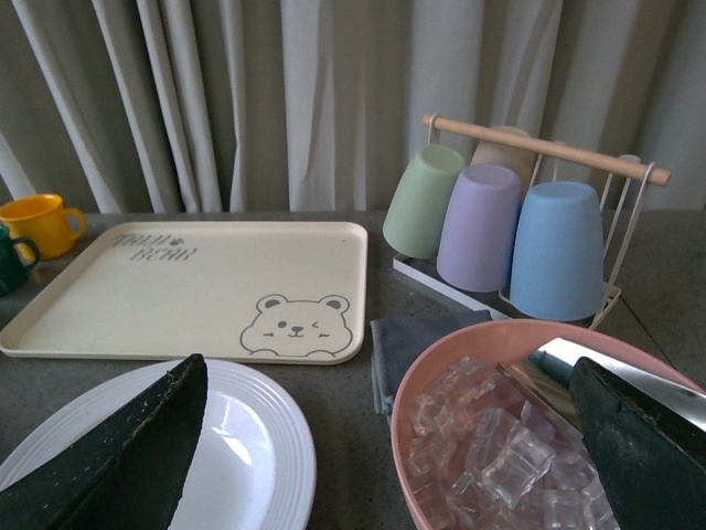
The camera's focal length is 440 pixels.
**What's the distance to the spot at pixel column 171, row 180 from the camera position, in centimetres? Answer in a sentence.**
Seen from the camera, the spot at pixel column 171, row 180 lies at a depth of 68.0 cm.

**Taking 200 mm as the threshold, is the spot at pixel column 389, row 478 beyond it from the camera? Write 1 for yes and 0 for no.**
1

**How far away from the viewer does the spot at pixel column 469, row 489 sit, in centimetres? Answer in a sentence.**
The spot at pixel column 469, row 489 appears at a camera distance of 25.2 cm.

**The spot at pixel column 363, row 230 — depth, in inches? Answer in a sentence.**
Looking through the camera, the spot at pixel column 363, row 230 is about 24.2 in away.

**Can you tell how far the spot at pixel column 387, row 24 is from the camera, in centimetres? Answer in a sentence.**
The spot at pixel column 387, row 24 is at a depth of 55.8 cm.

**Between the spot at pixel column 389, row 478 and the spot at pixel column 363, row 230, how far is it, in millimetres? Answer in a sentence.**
The actual distance between the spot at pixel column 363, row 230 and the spot at pixel column 389, row 478 is close to 358 mm.

